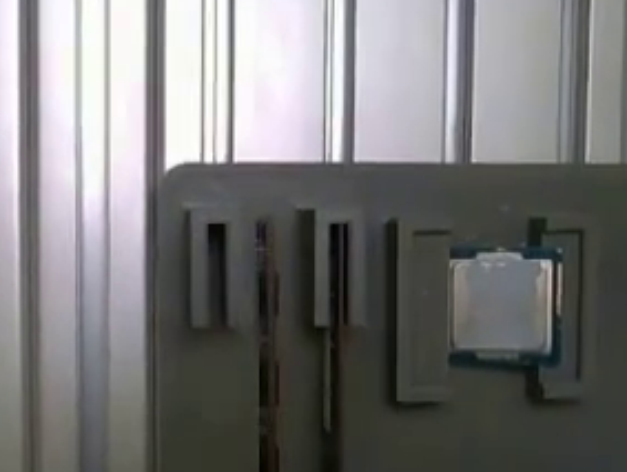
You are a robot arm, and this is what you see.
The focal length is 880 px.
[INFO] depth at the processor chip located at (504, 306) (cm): 28
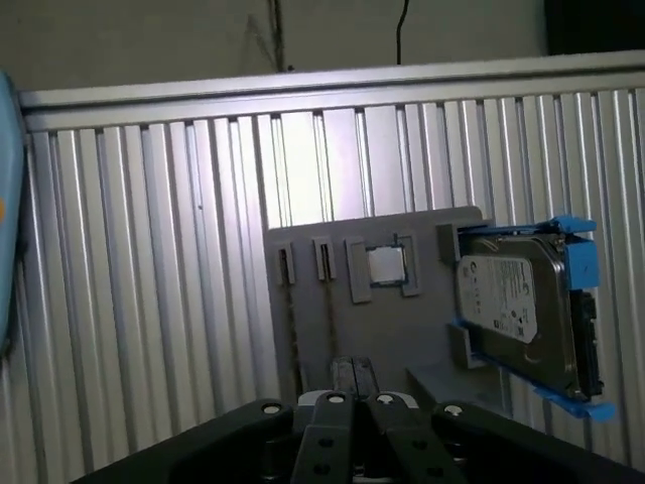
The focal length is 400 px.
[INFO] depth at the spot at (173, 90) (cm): 36
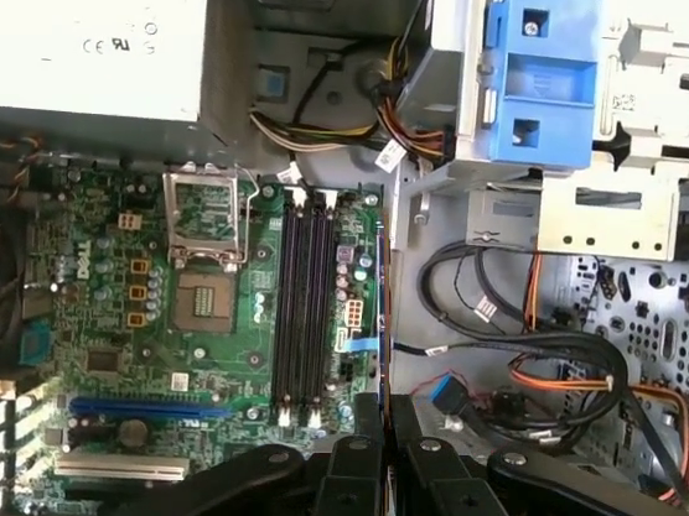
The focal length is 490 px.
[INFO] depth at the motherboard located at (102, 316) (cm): 34
